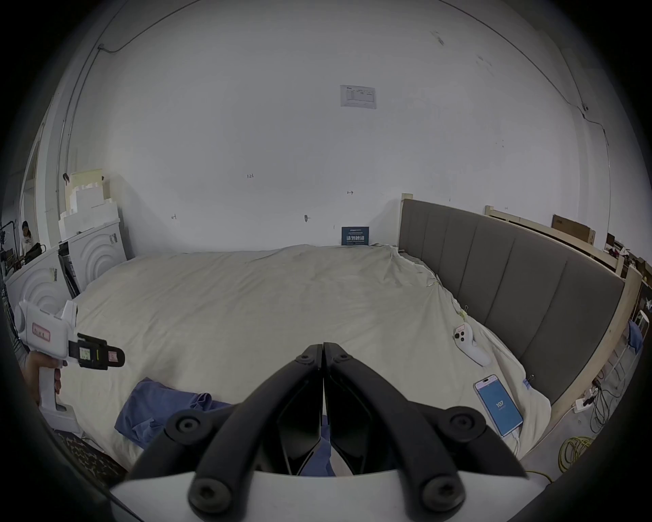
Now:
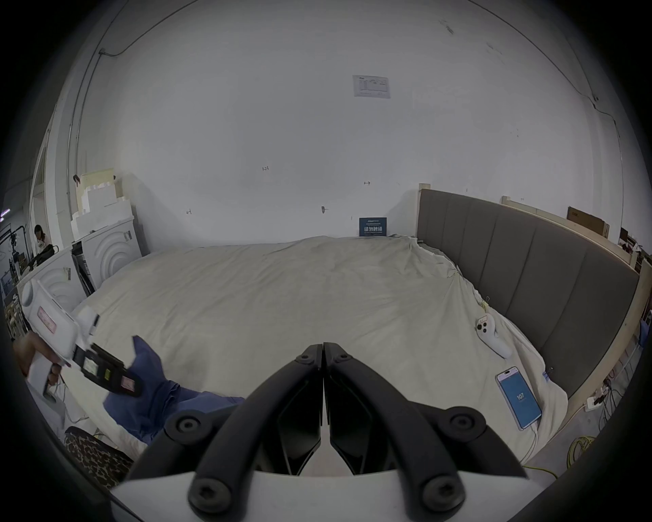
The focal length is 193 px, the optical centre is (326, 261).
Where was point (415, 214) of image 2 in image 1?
[397, 224]
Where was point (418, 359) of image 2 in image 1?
[394, 368]
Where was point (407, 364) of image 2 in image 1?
[383, 372]
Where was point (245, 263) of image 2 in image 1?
[227, 270]
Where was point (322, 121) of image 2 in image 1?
[308, 130]
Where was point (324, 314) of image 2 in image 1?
[302, 322]
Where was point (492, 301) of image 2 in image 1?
[471, 310]
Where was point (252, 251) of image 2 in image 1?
[234, 258]
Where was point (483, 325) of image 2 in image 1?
[460, 334]
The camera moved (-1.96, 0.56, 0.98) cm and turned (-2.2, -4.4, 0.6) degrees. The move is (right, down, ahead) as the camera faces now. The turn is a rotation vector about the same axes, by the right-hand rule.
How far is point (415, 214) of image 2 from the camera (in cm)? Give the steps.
Same point in image 1: (397, 224)
Lens distortion: too large to triangulate
Depth: about 115.4 cm
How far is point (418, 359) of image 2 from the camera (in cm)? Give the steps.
Same point in image 1: (394, 368)
Lens distortion: too large to triangulate
Depth: about 35.6 cm
